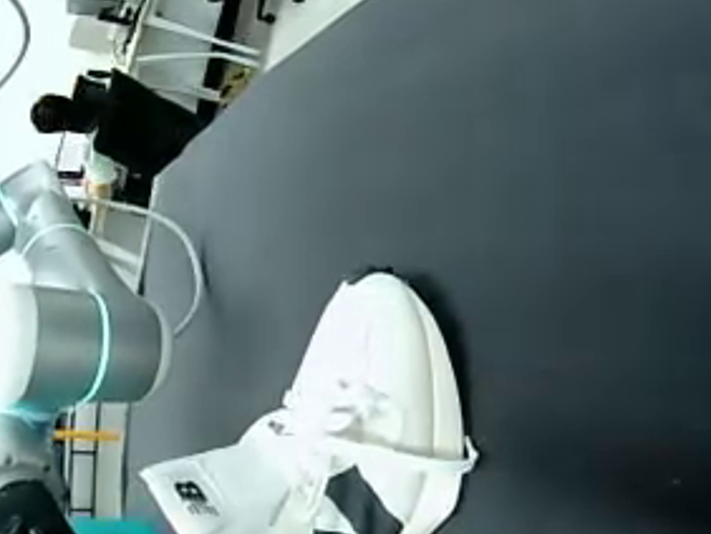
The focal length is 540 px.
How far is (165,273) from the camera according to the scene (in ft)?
2.95

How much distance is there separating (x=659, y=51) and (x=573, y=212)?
10.6cm

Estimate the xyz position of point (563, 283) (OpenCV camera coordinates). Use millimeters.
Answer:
(106, 4, 260)

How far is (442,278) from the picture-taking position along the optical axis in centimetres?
33.4

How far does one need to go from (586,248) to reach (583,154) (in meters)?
0.05

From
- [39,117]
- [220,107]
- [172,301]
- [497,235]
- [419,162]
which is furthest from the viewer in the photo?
[220,107]

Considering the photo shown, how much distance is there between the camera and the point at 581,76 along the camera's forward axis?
273 millimetres

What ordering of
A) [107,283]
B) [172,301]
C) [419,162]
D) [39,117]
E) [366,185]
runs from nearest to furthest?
1. [419,162]
2. [366,185]
3. [107,283]
4. [172,301]
5. [39,117]

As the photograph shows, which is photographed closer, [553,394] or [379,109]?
[553,394]

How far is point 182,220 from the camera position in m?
0.87

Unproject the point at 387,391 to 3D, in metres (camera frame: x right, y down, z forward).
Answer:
(0.017, 0.065, 0.275)

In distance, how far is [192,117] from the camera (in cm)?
251.4

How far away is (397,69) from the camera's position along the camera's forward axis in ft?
1.40

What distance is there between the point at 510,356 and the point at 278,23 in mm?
3073

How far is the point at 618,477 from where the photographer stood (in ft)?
0.68

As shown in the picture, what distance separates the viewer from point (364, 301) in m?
0.30

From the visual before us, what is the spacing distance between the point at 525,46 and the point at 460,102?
2.49 inches

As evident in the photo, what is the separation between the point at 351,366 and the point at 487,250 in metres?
0.10

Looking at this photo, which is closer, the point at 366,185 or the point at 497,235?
the point at 497,235

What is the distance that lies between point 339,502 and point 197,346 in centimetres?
47.1

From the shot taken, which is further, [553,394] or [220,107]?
[220,107]

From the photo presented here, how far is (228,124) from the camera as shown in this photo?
76.5cm

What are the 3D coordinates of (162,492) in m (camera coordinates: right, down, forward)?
(-0.095, 0.108, 0.231)
